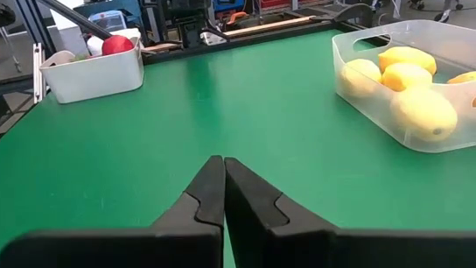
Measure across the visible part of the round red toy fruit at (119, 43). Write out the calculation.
True size ≈ 5.4 cm
Opposite edges: (103, 46), (130, 41)
Apparent size = sqrt((130 - 103)^2 + (46 - 41)^2) = 27 px
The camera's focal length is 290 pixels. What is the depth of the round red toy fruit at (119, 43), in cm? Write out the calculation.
Depth = focal length * true size / apparent size = 290 * 5.4 / 27 = 58.0 cm
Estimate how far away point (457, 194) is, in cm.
24.1
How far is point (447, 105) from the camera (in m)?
0.26
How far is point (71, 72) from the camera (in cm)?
54.2
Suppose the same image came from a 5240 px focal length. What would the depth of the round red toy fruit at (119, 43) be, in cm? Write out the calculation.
Depth = focal length * true size / apparent size = 5240 * 5.4 / 27 = 1048.0 cm
